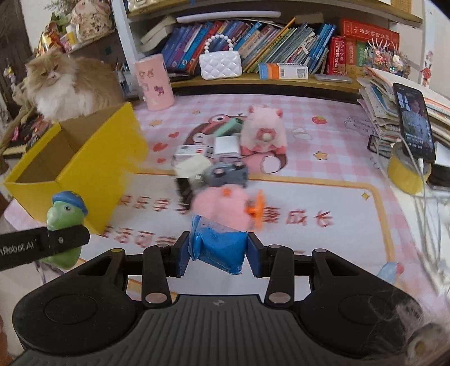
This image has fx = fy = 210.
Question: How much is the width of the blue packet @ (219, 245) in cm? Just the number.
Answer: 3.4

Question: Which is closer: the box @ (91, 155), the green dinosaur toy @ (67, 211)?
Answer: green dinosaur toy

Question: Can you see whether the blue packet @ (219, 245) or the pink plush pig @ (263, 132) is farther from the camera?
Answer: pink plush pig

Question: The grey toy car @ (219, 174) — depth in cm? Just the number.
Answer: 28.3

